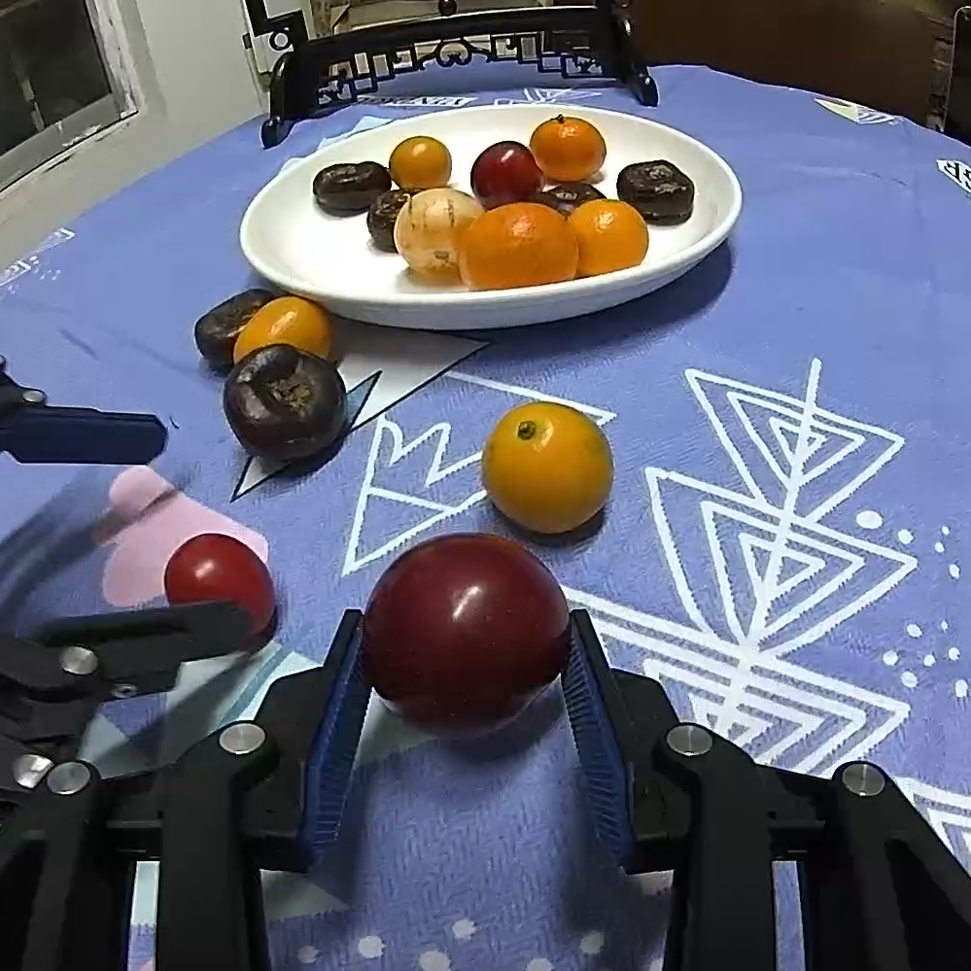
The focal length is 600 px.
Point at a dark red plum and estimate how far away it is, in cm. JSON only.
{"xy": [467, 633], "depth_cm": 9.7}
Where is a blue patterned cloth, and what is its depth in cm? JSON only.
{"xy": [901, 357], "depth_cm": 19.9}
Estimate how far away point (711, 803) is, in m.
0.060
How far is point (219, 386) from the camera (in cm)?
23.9
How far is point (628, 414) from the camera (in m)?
0.198
